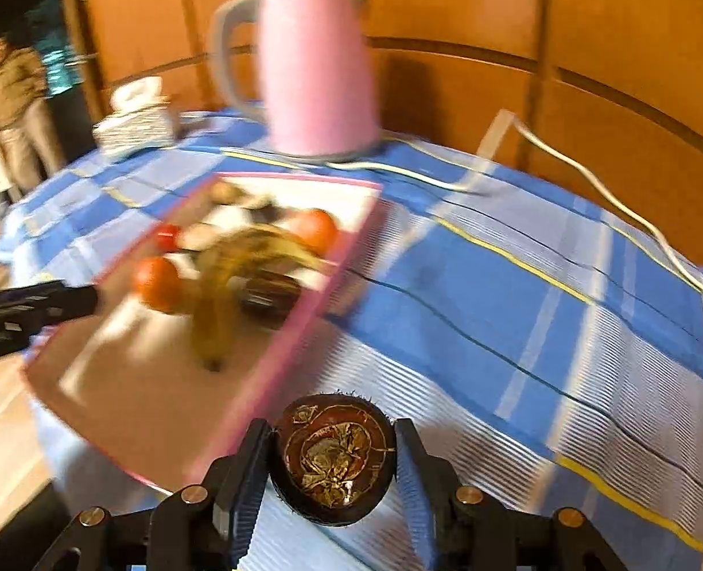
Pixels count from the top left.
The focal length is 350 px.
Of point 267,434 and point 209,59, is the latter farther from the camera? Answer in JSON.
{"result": true}
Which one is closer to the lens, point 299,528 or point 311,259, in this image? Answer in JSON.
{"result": "point 299,528"}
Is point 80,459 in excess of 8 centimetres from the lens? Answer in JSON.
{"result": true}
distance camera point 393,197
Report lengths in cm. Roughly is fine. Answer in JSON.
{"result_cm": 36}
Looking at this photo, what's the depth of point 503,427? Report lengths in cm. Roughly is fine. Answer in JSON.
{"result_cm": 18}
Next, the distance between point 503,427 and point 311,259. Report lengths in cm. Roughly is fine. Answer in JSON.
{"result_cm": 18}
